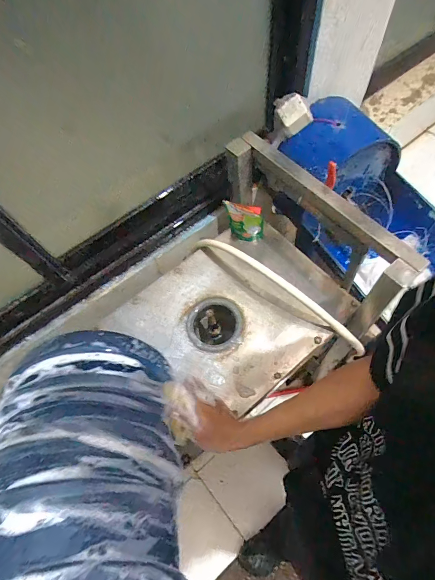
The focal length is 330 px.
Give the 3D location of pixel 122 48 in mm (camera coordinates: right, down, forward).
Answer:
(-249, -636, 890)

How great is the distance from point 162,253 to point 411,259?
57.8cm

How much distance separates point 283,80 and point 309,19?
299 millimetres

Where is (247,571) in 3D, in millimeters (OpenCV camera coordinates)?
(105, 976, 1104)

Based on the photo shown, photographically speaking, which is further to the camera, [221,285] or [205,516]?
[205,516]

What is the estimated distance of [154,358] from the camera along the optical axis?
0.519 m

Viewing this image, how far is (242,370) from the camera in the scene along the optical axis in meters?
0.679

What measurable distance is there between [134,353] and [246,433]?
20.7cm

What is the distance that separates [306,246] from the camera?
2.950ft

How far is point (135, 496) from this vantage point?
33.8 cm

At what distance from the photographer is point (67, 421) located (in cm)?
37.4

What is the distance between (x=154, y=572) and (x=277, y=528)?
1074mm

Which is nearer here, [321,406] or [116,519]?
[116,519]

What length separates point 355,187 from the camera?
32.16 inches

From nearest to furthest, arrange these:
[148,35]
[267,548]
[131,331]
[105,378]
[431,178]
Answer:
[105,378] → [131,331] → [148,35] → [267,548] → [431,178]

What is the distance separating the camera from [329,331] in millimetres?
701

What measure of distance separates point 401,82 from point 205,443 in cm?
150.7

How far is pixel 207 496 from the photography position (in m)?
1.200

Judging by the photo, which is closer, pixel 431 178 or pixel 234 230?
pixel 234 230

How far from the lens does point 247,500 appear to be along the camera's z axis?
1194 millimetres

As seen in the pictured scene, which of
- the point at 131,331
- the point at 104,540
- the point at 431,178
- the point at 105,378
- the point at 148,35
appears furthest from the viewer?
the point at 431,178

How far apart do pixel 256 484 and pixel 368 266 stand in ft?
2.970

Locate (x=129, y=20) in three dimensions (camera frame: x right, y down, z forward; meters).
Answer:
(-0.215, -0.666, 0.836)
